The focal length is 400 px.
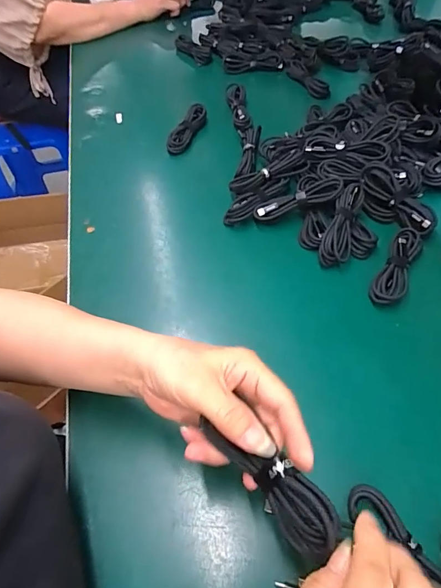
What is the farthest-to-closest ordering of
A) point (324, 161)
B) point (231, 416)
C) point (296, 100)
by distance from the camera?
point (296, 100), point (324, 161), point (231, 416)

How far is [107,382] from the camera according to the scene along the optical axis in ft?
1.020

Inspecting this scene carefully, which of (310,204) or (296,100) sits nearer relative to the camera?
(310,204)

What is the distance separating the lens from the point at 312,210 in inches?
20.10

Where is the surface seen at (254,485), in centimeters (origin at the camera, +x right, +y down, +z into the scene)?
(2.1, 12.1, 25.4)

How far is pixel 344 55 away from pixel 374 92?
0.453ft

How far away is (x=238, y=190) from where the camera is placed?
0.542m

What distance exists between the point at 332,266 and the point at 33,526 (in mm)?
386

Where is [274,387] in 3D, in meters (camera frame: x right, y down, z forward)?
(0.035, 0.062, 0.266)

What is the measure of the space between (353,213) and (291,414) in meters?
0.308

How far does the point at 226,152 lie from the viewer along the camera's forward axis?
803 mm

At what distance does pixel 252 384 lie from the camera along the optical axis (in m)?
0.266

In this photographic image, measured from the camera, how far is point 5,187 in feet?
3.916

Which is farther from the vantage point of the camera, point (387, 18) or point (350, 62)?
point (387, 18)

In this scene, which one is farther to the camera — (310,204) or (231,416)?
(310,204)

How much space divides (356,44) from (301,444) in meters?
0.819

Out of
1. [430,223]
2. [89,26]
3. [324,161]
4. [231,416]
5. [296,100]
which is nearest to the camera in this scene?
[231,416]

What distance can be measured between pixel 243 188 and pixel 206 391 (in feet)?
1.182

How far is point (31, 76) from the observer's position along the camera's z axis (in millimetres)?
911

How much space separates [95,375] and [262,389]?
0.439ft

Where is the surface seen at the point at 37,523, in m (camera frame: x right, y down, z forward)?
(-0.115, 0.143, 0.248)

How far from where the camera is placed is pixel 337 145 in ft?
1.731

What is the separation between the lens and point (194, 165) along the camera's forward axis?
2.734 feet
